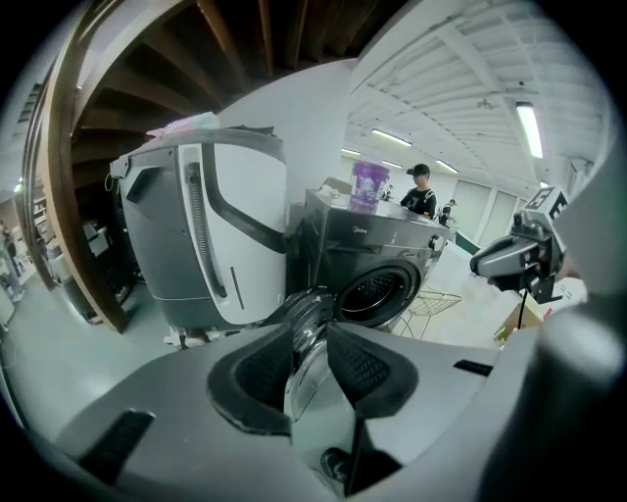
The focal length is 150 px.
**Question:** hey which is further back, the spot at (245, 140) or the spot at (298, 146)
**Answer:** the spot at (298, 146)

**Question:** What's the camera's distance to the spot at (326, 115), in centimeters? No need to be exact.
**Answer:** 124 cm

**Question:** Depth reading at the spot at (251, 158), in centimeters? No need to be exact.
**Answer:** 40 cm

**Question:** What's the distance to the spot at (329, 275) from the camera position, in centimeters? No need to be exact.
**Answer:** 50 cm

**Question:** Depth of the spot at (208, 178) from the viewer, in centimeters? No need to be exact.
**Answer:** 37 cm

**Question:** Guess how far the spot at (203, 142) is from the lens. Answer in centimeters. No need to be exact.
**Answer:** 32 cm

